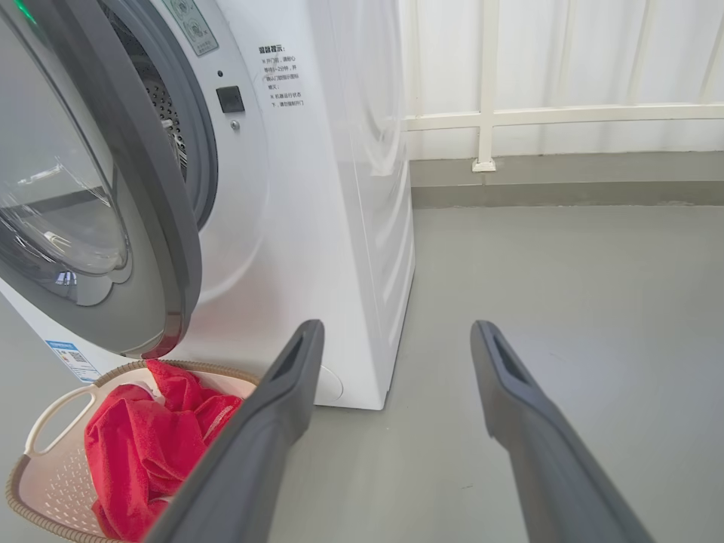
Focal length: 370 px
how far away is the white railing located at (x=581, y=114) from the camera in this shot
91.5 cm

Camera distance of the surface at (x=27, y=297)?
46.1 cm

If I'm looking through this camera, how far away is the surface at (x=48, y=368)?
77.0 cm

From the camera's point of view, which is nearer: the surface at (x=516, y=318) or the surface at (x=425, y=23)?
the surface at (x=516, y=318)

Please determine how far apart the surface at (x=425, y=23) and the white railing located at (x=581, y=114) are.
45.8 cm

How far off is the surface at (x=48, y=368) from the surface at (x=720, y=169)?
163.2 cm

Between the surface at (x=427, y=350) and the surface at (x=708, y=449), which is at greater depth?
the surface at (x=427, y=350)

